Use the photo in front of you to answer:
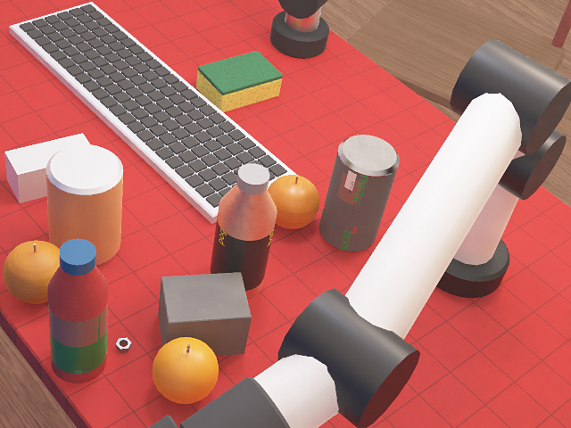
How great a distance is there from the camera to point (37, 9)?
1255 millimetres

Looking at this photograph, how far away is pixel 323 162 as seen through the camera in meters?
1.11

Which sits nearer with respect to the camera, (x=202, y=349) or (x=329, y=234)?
(x=202, y=349)

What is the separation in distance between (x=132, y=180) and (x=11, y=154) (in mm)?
138

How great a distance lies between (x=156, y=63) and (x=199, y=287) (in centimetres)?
42.6

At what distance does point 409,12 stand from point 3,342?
1225 mm

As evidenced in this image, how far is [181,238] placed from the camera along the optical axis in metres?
0.98

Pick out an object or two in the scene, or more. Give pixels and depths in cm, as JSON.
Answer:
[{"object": "keyboard", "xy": [146, 103], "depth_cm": 111.3}, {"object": "bottle", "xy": [78, 314], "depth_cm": 75.8}]

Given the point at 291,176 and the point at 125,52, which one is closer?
the point at 291,176

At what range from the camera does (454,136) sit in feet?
2.49

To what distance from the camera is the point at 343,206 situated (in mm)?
956

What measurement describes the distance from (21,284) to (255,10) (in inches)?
25.62

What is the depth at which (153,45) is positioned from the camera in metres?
1.23

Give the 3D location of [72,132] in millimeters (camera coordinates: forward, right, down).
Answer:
(1078, -256, -98)

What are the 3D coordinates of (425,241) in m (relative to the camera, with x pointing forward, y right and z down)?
(0.703, 0.110, 0.021)

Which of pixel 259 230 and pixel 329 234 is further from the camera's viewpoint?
pixel 329 234

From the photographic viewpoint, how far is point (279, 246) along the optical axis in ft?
3.26

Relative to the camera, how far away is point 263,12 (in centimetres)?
133.9
